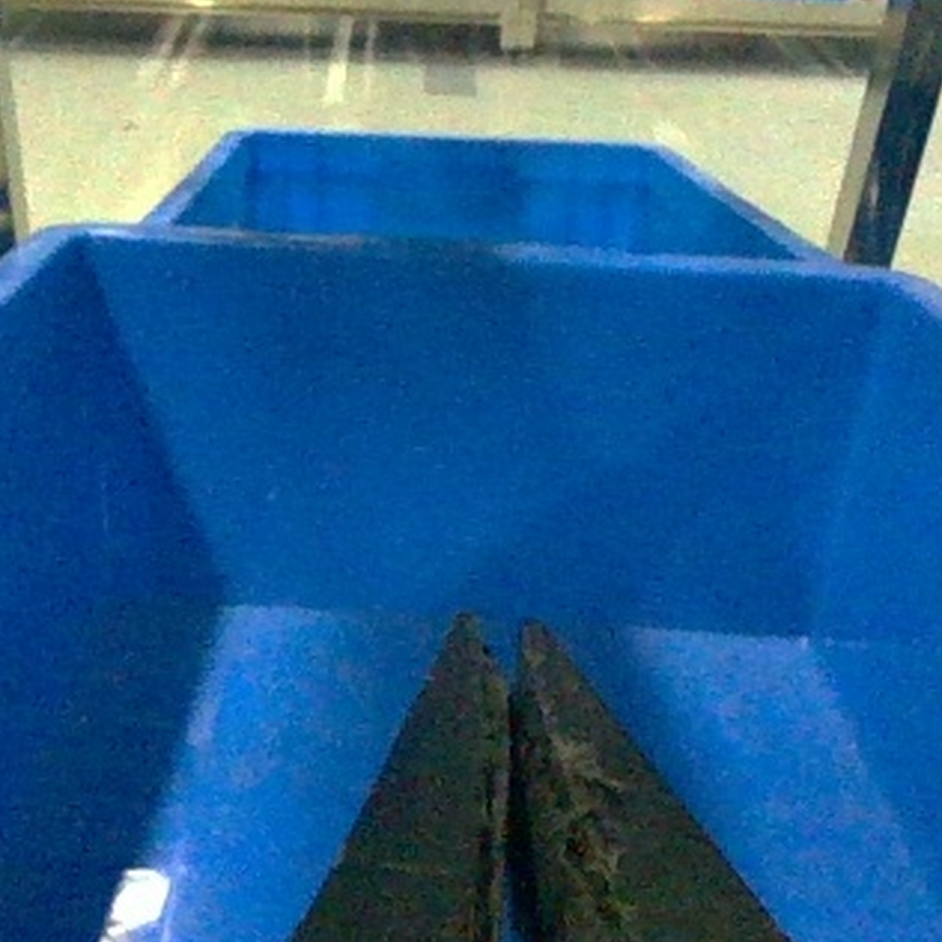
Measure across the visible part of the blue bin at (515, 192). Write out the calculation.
True span ≈ 34.5 cm
Opposite edges: (191, 175), (754, 205)
Span in pixels = sqrt((754 - 191)^2 + (205 - 175)^2) = 564 px
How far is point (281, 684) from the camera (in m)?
0.489
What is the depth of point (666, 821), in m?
0.075
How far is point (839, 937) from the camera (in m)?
0.386
